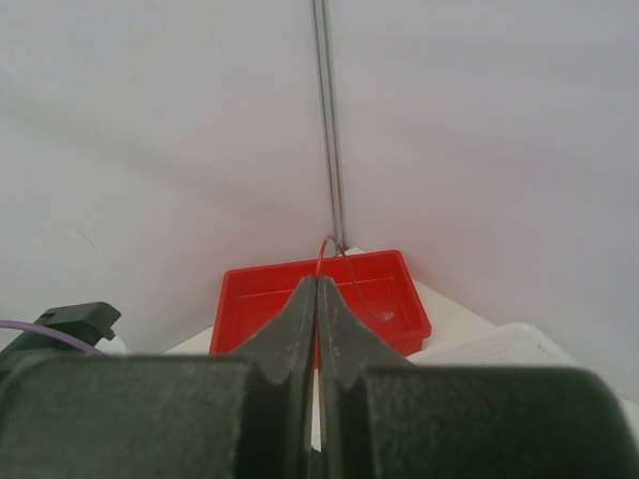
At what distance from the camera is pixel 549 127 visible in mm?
649

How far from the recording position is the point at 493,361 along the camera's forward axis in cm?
74.5

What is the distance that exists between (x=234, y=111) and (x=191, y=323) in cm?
51.9

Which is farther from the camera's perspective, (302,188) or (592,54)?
(302,188)

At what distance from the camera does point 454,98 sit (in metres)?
0.760

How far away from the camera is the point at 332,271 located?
104.6cm

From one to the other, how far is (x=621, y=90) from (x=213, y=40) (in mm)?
683

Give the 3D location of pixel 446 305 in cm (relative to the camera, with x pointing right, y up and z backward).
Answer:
(29.7, -15.5, -98.1)

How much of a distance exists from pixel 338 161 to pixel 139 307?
1.984ft

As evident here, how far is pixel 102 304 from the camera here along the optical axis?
0.439 metres

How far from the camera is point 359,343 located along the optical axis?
0.088 m

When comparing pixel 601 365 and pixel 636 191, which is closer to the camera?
pixel 636 191

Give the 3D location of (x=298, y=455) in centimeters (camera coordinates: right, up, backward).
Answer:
(-0.3, -3.4, -6.6)

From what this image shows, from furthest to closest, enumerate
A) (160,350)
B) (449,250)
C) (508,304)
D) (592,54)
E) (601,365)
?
1. (160,350)
2. (449,250)
3. (508,304)
4. (601,365)
5. (592,54)

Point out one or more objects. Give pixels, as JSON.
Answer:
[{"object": "thin red strand", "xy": [322, 248]}]

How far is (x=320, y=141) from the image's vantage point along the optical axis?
1069 mm

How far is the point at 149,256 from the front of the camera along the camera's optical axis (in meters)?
0.899

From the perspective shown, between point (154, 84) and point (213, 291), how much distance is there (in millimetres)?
495
